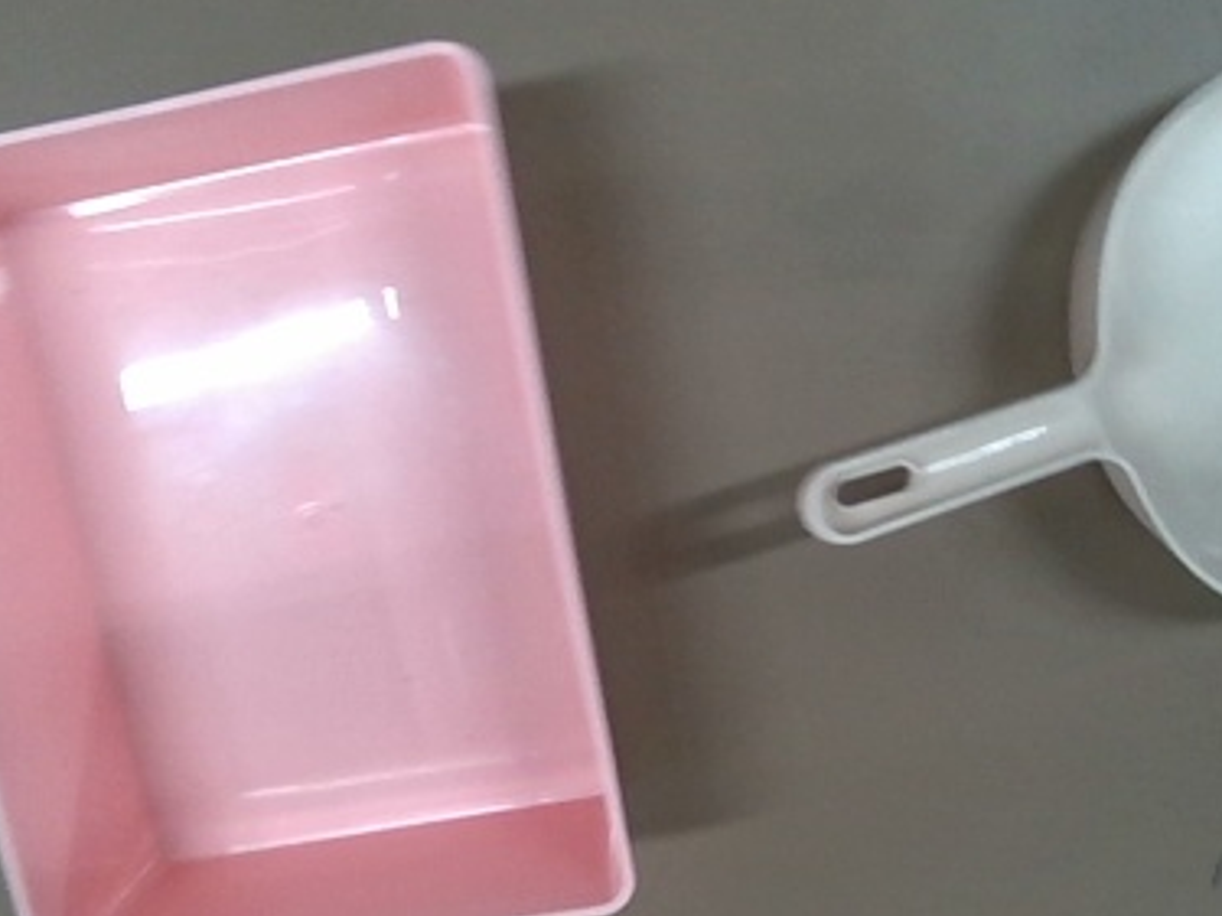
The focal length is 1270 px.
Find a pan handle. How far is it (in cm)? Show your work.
Pixel: (917, 477)
Endpoints: (804, 515), (1097, 417)
Size in pixels = sqrt((1097 - 804)^2 + (515 - 417)^2) = 309 px
Actual size: about 12.3 cm
Distance = focal length * actual size / size in pixels = 1270 * 12.3 / 309 = 50.6 cm
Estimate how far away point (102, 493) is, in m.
0.56
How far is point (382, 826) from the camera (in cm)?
58.4
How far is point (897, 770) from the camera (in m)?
0.57
